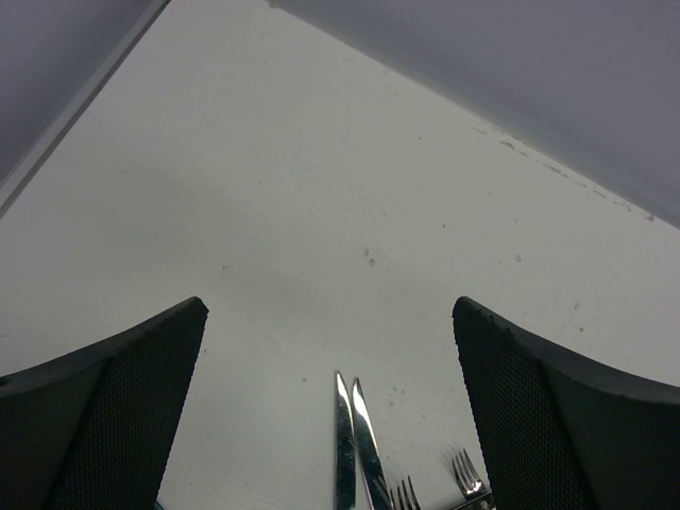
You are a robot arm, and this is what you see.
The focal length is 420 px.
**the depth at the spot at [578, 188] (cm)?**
53.6

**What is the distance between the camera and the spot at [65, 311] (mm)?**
330

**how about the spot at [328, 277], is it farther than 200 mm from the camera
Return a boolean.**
true

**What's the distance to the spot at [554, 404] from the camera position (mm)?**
76

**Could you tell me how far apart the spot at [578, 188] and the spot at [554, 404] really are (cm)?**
54.4

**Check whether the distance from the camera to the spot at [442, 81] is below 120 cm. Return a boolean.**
true

